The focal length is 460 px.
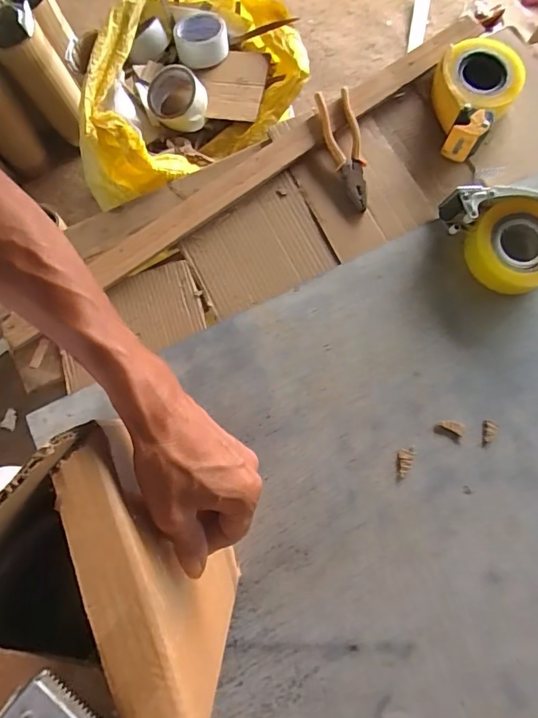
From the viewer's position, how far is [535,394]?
2.083 feet

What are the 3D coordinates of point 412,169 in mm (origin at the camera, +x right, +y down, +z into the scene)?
(223, -296, 709)

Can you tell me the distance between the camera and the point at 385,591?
593 millimetres

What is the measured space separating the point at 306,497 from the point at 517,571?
27.8 cm

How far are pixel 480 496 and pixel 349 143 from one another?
530 millimetres

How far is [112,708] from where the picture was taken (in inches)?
10.81

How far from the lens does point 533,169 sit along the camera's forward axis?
67.5 cm

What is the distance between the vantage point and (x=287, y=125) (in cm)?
69.0

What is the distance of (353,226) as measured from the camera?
67.0cm

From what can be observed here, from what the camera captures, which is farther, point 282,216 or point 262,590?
point 282,216

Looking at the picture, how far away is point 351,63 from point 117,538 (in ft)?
5.479

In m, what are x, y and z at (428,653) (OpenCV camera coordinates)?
(0.192, 0.354, 0.585)

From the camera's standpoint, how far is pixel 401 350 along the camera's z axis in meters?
0.641

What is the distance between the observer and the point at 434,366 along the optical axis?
2.097 feet

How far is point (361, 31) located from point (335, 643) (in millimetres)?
1671

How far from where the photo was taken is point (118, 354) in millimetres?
293

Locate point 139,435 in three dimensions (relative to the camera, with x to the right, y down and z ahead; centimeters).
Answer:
(-8.2, 4.8, 29.7)

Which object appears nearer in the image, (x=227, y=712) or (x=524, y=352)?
(x=227, y=712)

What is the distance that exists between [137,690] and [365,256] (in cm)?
55.4

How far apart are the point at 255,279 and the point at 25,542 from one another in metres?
0.455

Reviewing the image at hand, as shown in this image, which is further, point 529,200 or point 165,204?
point 165,204
